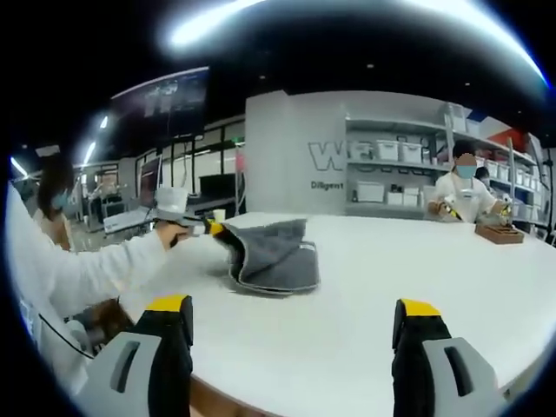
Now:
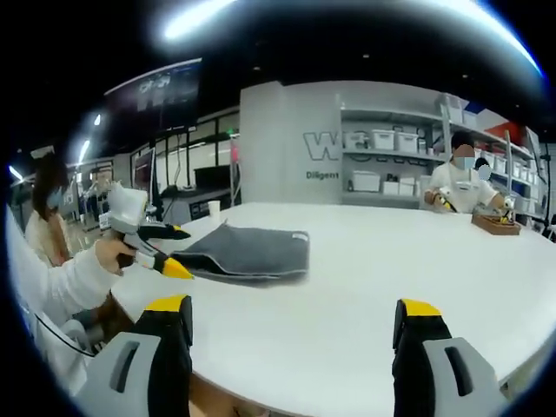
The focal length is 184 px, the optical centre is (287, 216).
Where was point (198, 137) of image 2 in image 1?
[204, 145]
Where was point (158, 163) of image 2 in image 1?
[164, 169]
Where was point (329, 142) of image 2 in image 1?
[334, 152]
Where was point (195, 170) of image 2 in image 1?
[201, 178]
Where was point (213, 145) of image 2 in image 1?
[218, 153]
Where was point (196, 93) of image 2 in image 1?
[203, 101]
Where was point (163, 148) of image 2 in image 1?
[169, 154]
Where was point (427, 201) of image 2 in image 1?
[431, 211]
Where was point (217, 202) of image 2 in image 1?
[222, 211]
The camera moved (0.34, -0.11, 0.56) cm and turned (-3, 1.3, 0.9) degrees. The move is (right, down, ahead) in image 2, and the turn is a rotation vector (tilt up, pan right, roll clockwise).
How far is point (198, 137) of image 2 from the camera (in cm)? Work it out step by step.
In image 1: (204, 145)
Lens distortion: too large to triangulate
Depth ≈ 367.4 cm
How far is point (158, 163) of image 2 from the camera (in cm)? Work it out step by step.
In image 1: (164, 169)
Lens distortion: too large to triangulate
Depth ≈ 418.6 cm
